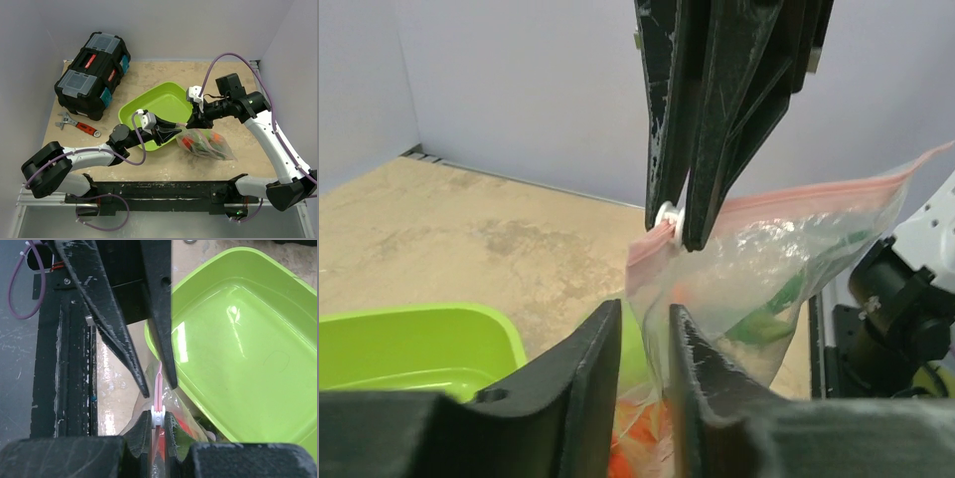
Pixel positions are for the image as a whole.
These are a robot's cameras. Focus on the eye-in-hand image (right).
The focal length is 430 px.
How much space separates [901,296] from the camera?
0.34 metres

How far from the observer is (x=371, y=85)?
2.333 feet

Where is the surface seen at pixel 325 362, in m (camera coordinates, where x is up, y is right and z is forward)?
(-0.100, -0.253, 0.363)

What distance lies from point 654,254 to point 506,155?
71.4cm

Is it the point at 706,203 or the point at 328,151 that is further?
the point at 328,151

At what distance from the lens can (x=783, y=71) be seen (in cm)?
15.5

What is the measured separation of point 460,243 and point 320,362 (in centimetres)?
23.9

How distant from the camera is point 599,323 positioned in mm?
118

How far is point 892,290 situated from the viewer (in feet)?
1.14

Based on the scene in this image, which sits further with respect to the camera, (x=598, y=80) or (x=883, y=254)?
(x=598, y=80)

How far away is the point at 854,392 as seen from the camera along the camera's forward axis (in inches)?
16.15

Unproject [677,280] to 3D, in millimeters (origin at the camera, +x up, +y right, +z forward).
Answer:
(-15, 15, 155)

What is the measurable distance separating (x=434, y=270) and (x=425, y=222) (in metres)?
0.11

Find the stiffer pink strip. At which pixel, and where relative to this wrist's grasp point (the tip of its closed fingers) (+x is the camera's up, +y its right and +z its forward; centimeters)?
[816, 197], offset (4.3, 7.4, 2.9)

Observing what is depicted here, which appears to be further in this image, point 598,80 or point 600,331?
point 598,80

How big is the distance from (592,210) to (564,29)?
0.890 feet

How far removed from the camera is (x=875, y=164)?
60.4 centimetres

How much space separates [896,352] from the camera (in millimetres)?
369
